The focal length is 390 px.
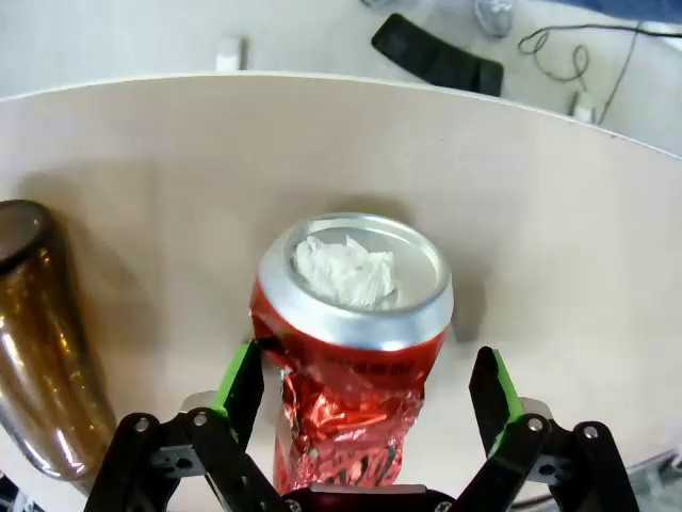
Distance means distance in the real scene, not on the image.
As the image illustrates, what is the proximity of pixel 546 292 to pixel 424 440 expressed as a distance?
10.6cm

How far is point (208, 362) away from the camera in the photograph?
6.05 inches

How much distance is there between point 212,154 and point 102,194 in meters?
0.043

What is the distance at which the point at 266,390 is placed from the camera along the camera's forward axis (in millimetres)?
163

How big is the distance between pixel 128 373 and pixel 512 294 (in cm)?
17.3

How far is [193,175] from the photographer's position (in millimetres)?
111

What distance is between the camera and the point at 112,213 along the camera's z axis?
11.6 cm

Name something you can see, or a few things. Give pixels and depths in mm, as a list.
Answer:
- crushed can (352, 320): 96 mm
- red can (352, 294): 101 mm

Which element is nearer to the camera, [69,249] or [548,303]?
[69,249]

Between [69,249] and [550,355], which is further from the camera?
[550,355]

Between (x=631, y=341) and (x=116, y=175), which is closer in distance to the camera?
(x=116, y=175)

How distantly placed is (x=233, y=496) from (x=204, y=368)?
95mm

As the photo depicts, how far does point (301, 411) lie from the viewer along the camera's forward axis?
0.372 ft

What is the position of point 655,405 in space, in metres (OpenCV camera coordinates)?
(0.239, 0.109, 0.207)

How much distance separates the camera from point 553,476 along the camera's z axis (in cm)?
9.0

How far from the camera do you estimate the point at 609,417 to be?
20.3cm

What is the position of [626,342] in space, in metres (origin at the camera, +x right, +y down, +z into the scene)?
(0.152, 0.043, 0.163)

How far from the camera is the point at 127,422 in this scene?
0.301ft
